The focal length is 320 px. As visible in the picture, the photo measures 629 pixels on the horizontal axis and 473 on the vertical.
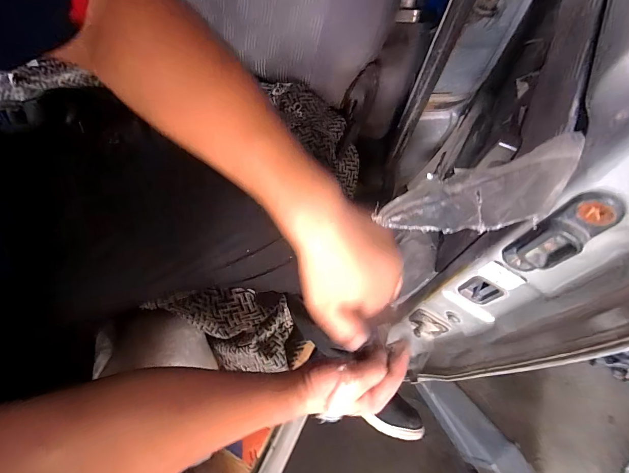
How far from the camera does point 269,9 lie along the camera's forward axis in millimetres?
530

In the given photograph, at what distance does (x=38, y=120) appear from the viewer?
1.075ft

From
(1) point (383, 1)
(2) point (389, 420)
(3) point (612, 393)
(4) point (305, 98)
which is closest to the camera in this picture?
(1) point (383, 1)

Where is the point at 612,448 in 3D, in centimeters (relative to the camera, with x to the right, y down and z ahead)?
(114.3, 81.3, 122.1)

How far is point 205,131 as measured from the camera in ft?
0.809

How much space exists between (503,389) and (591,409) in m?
0.296

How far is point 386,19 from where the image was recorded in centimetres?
48.5

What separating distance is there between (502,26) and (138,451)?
721 mm

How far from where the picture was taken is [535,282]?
24.6 cm

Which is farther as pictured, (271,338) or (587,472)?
(587,472)

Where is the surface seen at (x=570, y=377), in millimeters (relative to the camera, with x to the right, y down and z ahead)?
(1100, 607, 1368)

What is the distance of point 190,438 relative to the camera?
0.283m

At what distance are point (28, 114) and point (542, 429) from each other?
1.724 metres

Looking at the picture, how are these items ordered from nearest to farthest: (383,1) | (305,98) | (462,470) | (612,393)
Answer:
1. (383,1)
2. (305,98)
3. (462,470)
4. (612,393)

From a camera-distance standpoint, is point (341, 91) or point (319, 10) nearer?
point (319, 10)

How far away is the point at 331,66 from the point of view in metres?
0.546

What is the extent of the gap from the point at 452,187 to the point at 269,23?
20.09 inches

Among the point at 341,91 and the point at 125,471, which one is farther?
the point at 341,91

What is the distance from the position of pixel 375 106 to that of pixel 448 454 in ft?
4.261

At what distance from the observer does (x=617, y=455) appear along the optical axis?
1.214m

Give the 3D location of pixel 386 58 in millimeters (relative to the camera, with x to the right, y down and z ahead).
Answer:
(136, -338, 606)

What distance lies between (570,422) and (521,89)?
1438 mm

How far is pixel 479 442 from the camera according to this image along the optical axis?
870 mm
